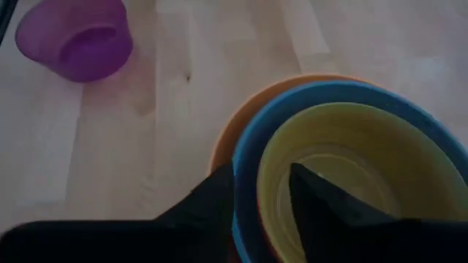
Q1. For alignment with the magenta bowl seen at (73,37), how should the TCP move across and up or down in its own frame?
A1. left 0.224 meters / up 0.064 meters

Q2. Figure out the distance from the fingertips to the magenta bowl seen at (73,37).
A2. 0.331 meters

